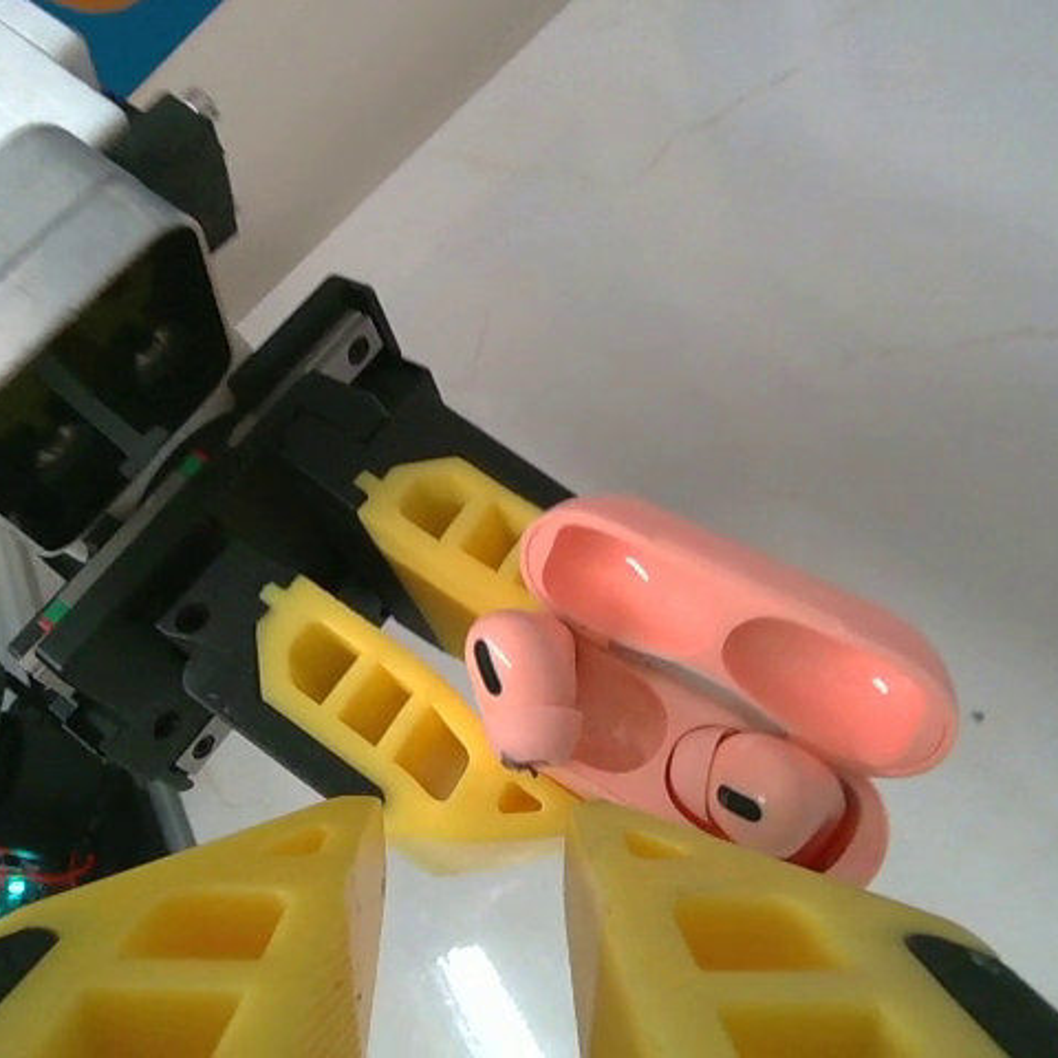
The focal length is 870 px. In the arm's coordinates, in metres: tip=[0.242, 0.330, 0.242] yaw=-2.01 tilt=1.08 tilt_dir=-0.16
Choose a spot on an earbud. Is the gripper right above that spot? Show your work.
Earbud: at (519, 651)
Where the gripper would land: (814, 979)
Gap right in the image ~ 0.001 m
Gap up in the image ~ 0.027 m
Image right, in the arm's axes = (cos(yaw), sin(yaw)) = (cos(-2.01), sin(-2.01)) = (-0.425, -0.905)
Image up, in the arm's axes = (-sin(yaw), cos(yaw)) = (0.905, -0.425)
Move = gap right * image right + gap up * image up = 0.001 * (-0.425, -0.905) + 0.027 * (0.905, -0.425) = (0.024, -0.012) m
New position = tip + move = (0.242, 0.330) + (0.024, -0.012) = (0.266, 0.318) m
Length of the move = sqrt(0.024**2 + (-0.012)**2) = 0.027 m
Lined up (within 0.02 m)? 0.027 >= 0.02, so no
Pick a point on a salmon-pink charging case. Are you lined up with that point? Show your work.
Salmon-pink charging case: at (832, 671)
Where the gripper would land: (814, 979)
Gap right in the image ~ 0.038 m
Gap up in the image ~ 0.021 m
Image right, in the arm's axes = (cos(yaw), sin(yaw)) = (cos(-2.01), sin(-2.01)) = (-0.425, -0.905)
Image up, in the arm's axes = (-sin(yaw), cos(yaw)) = (0.905, -0.425)
Move = gap right * image right + gap up * image up = 0.038 * (-0.425, -0.905) + 0.021 * (0.905, -0.425) = (0.003, -0.043) m
New position = tip + move = (0.242, 0.330) + (0.003, -0.043) = (0.245, 0.287) m
Length of the move = sqrt(0.003**2 + (-0.043)**2) = 0.043 m
Lined up (within 0.02 m)? 0.043 >= 0.02, so no
